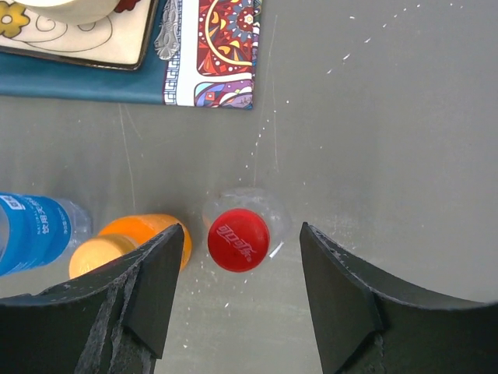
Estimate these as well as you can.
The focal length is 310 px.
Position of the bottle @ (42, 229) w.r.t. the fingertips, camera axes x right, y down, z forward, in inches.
-6.0, 0.4, 3.2
